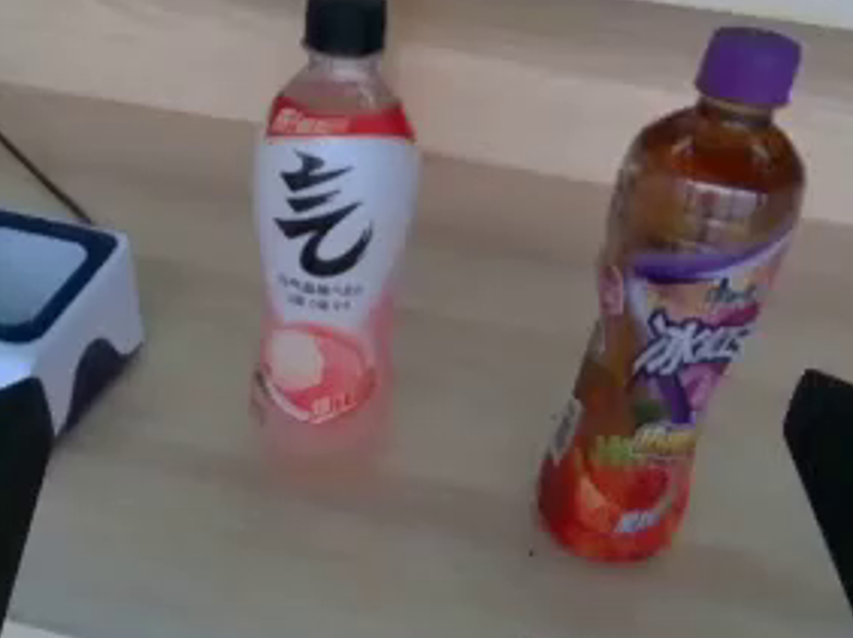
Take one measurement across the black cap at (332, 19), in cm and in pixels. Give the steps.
Physical span ≈ 2.6 cm
Endpoints: (306, 16), (382, 26)
Span in the image = √((382 - 306)² + (26 - 16)²) = 77 px
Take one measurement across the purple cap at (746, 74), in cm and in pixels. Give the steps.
Physical span ≈ 2.3 cm
Endpoints: (740, 102), (758, 28)
Span in the image = √((758 - 740)² + (102 - 28)²) = 76 px
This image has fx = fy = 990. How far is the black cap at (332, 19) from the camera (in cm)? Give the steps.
Depth = focal length · physical span / span in the image = 990 · 2.6 / 77 = 33.4 cm
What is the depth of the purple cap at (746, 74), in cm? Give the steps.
Depth = focal length · physical span / span in the image = 990 · 2.3 / 76 = 30.0 cm
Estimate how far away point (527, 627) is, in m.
0.402
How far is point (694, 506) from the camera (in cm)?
46.4
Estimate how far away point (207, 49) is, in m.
0.738
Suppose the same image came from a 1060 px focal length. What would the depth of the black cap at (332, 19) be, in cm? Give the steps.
Depth = focal length · physical span / span in the image = 1060 · 2.6 / 77 = 35.8 cm
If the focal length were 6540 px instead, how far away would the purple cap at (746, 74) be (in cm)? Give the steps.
Depth = focal length · physical span / span in the image = 6540 · 2.3 / 76 = 197.9 cm
